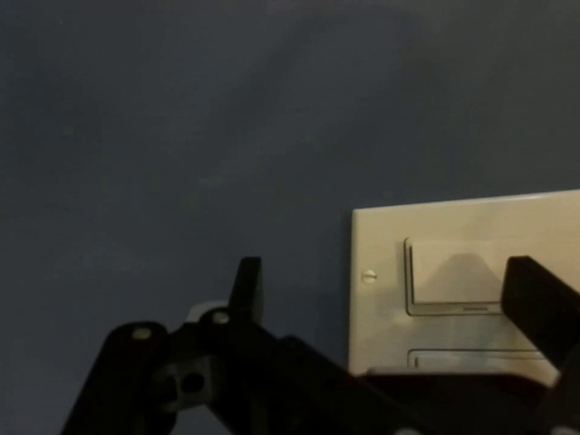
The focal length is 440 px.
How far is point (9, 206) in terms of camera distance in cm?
28.8

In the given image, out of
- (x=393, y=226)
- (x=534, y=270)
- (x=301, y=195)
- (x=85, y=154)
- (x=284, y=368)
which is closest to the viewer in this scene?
(x=284, y=368)

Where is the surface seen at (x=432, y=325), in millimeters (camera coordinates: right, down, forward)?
(54, 41, 167)

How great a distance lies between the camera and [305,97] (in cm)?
25.2

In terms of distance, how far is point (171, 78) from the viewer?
0.294m

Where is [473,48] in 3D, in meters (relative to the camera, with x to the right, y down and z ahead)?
(0.098, -0.090, 0.234)

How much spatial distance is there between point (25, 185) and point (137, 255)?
11.6 centimetres

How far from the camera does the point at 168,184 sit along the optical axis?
25.3 cm

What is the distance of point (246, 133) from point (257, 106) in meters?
0.020

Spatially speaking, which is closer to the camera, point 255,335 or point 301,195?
point 255,335

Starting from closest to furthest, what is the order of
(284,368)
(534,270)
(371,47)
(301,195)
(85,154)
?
(284,368) < (534,270) < (301,195) < (371,47) < (85,154)

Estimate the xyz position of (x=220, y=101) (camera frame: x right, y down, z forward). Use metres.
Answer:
(-0.042, -0.071, 0.270)

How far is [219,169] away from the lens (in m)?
0.246

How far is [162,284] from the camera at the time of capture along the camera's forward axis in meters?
0.223

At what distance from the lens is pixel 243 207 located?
0.229 metres

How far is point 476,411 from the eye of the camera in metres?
0.084

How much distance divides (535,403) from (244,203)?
0.168m

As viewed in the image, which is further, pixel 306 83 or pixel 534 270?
pixel 306 83

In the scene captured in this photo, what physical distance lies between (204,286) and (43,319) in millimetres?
94

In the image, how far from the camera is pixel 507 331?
0.516 ft

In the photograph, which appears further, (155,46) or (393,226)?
(155,46)

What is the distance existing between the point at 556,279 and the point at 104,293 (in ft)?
0.667

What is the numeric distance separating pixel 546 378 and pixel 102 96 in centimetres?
30.3
